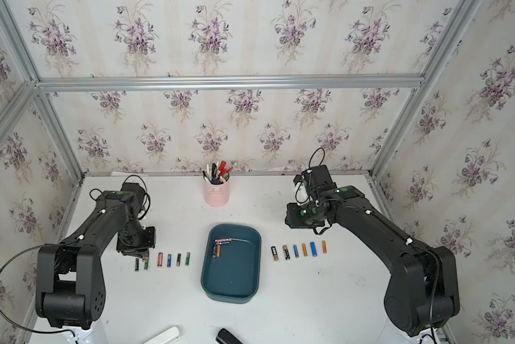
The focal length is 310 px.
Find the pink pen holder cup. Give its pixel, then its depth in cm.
(216, 196), 109.3 cm
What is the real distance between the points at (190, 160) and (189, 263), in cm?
44.0
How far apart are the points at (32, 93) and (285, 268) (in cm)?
92.0
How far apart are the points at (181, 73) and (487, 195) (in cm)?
90.8
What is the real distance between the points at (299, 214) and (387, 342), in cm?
34.1
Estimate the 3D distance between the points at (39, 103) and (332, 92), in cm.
94.2
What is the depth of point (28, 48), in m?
0.888
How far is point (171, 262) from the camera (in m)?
0.984
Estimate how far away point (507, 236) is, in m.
0.752
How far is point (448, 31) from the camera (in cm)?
85.4
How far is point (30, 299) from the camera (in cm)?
95.1
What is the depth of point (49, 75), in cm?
94.7
